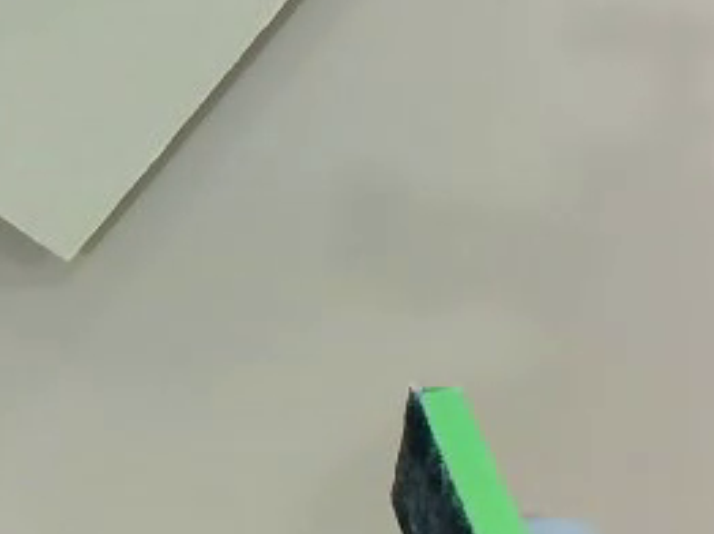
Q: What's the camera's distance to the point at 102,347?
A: It's about 392 mm away.
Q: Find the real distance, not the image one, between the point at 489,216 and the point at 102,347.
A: ~171 mm
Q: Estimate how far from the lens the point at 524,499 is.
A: Approximately 430 mm.
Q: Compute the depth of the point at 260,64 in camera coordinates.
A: Roughly 398 mm from the viewpoint.
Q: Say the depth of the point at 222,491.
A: Estimated at 405 mm.
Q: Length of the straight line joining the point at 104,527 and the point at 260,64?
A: Approximately 204 mm.
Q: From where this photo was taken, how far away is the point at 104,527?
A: It's 397 mm away.
